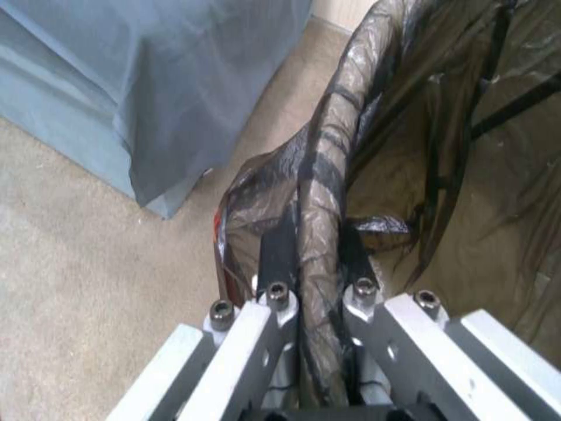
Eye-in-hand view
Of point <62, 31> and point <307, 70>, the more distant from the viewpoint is point <307, 70>.
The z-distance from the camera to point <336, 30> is 97.9 cm.
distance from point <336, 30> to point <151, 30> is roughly 84.7 cm
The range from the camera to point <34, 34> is 27.6 cm.
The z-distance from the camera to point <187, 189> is 53.9 cm.
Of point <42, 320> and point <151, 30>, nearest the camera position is point <151, 30>.
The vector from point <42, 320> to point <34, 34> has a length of 29.4 cm.
